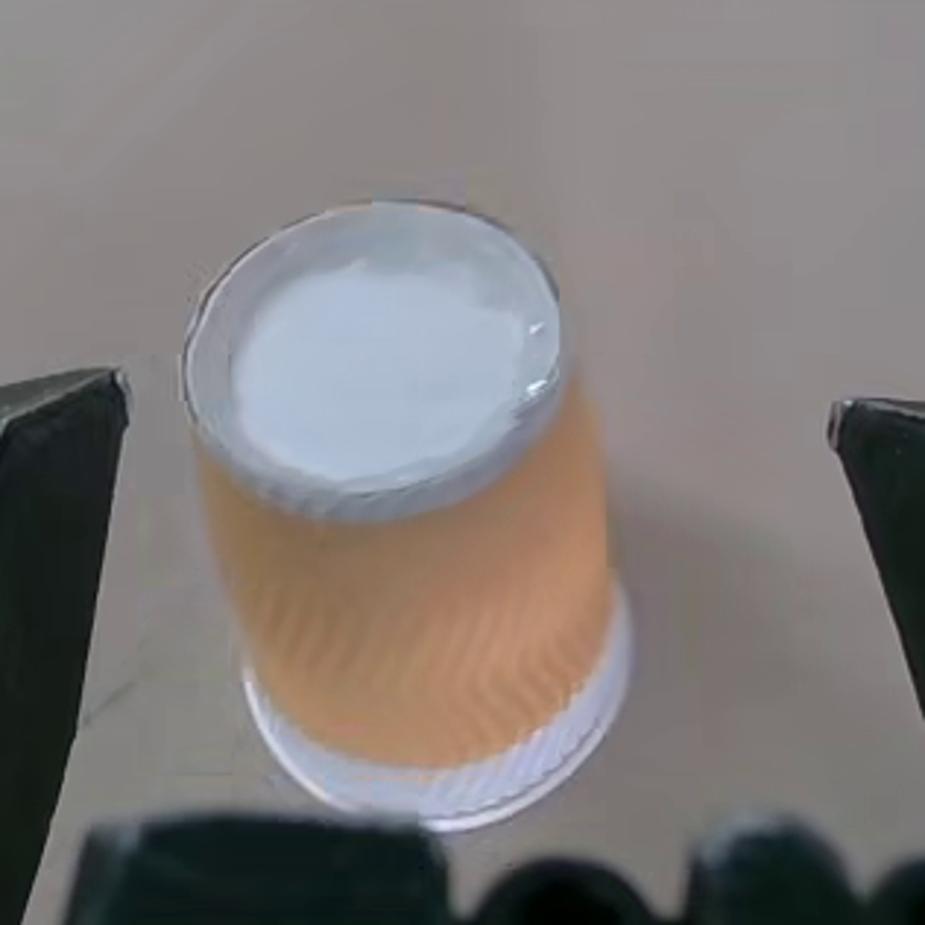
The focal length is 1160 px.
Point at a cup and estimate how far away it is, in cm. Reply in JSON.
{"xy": [402, 484], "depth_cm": 14.9}
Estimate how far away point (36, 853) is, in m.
0.074
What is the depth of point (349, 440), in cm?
15.3
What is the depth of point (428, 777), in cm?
18.8
